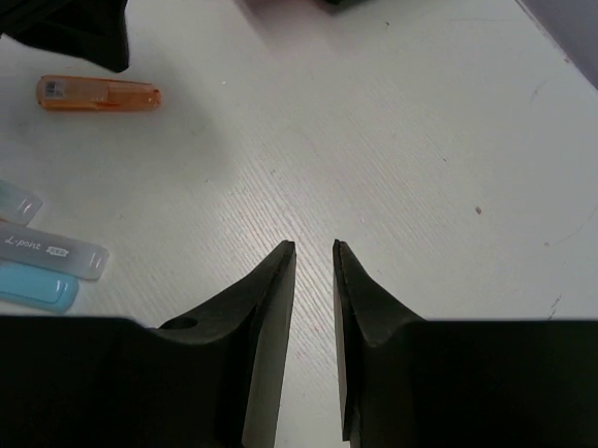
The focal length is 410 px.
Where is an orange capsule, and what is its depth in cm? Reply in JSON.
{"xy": [58, 92], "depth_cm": 29.8}
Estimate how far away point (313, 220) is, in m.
0.328
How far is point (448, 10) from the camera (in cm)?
43.5
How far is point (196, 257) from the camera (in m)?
0.298
